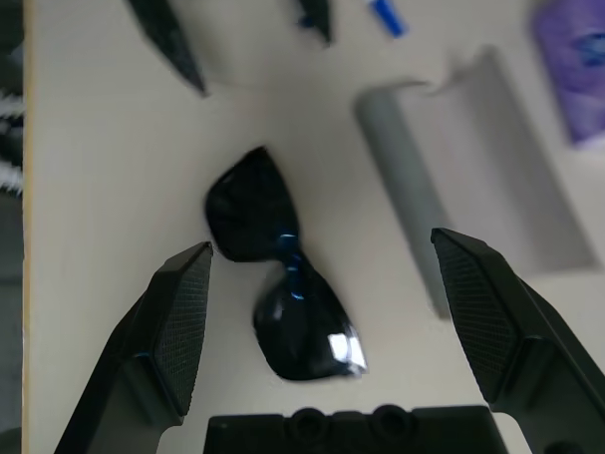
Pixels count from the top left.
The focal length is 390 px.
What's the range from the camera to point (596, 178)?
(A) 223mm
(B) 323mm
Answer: B
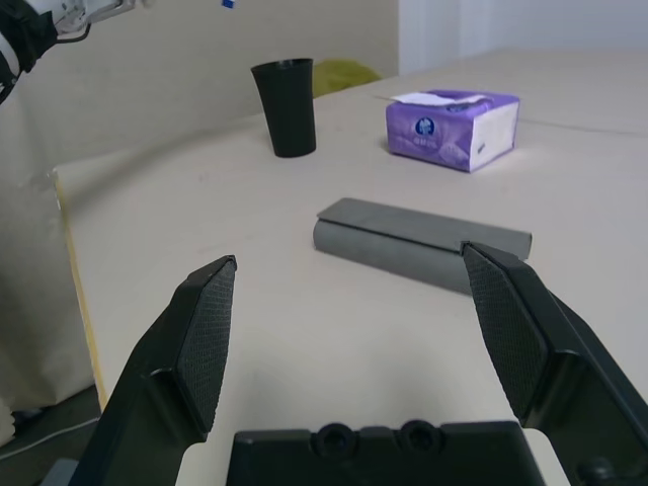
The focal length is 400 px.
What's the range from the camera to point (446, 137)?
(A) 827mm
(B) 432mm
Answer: B
